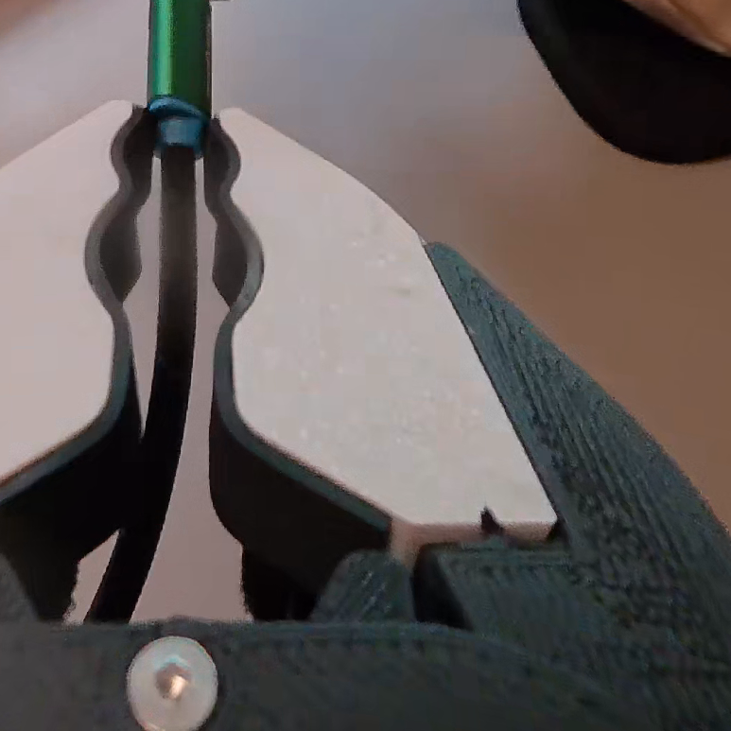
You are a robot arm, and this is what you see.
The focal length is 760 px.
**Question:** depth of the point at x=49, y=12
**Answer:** Maybe 28.7 cm.

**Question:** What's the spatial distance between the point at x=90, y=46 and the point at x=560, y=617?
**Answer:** Looks like 30.0 cm.

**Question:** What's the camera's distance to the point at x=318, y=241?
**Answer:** Close to 9.5 cm.

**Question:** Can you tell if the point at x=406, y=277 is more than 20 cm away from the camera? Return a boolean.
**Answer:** false

